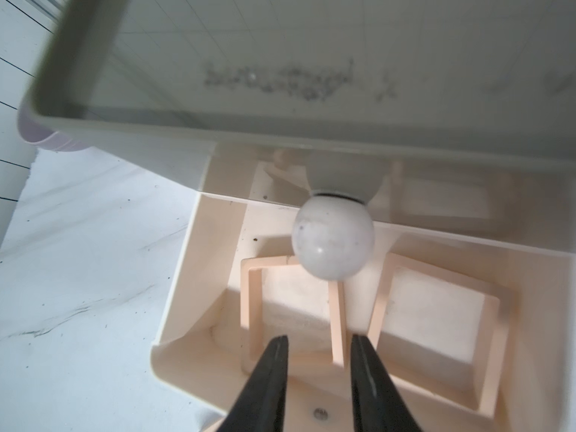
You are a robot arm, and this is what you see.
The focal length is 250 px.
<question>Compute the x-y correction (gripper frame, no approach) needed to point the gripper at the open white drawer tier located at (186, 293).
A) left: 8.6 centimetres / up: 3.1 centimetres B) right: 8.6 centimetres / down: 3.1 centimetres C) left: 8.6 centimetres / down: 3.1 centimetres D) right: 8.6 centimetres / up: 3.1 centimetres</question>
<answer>C</answer>
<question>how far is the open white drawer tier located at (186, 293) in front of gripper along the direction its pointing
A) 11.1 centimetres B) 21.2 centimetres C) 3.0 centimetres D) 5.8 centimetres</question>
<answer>D</answer>
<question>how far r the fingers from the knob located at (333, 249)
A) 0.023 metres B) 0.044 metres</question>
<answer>B</answer>
